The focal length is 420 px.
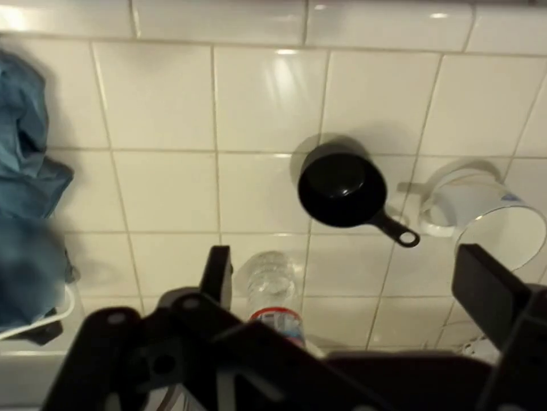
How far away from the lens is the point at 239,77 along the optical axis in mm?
409

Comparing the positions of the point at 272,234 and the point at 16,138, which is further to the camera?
the point at 272,234

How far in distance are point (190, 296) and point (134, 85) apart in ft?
1.127

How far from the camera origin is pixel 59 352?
0.646 meters

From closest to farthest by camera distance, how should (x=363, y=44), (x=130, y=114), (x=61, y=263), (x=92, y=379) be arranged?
(x=92, y=379), (x=363, y=44), (x=130, y=114), (x=61, y=263)

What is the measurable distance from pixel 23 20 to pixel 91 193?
18.4cm

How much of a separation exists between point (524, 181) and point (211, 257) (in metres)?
0.470

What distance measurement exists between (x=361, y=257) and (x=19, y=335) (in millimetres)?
504

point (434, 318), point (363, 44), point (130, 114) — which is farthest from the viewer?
point (434, 318)

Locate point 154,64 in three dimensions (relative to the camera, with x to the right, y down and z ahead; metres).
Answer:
(-0.113, -0.134, 0.397)

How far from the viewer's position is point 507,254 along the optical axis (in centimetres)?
47.9

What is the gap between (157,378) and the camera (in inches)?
4.45

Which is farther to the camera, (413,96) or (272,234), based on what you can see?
(272,234)

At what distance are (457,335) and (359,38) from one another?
19.13 inches

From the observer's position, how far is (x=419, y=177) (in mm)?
483

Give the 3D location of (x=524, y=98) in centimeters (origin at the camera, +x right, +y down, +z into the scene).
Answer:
(25.7, -10.9, 43.3)

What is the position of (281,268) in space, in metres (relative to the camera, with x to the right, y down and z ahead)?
(0.011, 0.083, 0.551)

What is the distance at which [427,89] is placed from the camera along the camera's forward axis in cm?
42.3

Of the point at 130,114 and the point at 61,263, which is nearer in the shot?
the point at 130,114

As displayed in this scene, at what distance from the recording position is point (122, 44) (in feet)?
1.267

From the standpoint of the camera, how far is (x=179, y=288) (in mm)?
565

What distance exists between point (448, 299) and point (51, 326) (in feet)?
1.877

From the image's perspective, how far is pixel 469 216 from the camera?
428mm
